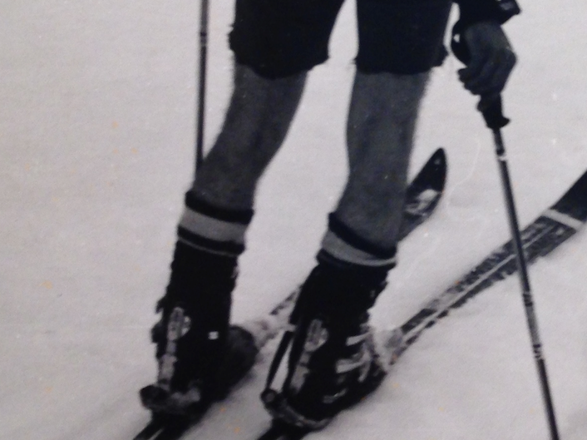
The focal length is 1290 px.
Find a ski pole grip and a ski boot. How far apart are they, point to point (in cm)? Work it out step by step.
Ski pole grip: pixel (464, 57), depth ≈ 216.4 cm
Ski boot: pixel (198, 333), depth ≈ 226.4 cm
Gap in the image plane ≈ 65.6 cm
Depth gap = 226.4 - 216.4 = 10.0 cm
Distance = sqrt(gap in the image plane^2 + depth gap^2) = sqrt(65.6^2 + 10.0^2) = 66.4 cm
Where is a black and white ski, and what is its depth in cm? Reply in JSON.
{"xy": [394, 348], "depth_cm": 246.1}
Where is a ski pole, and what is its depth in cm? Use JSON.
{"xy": [526, 300], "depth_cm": 231.8}
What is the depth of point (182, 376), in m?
2.278
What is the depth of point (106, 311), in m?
2.316
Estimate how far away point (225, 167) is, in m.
2.210
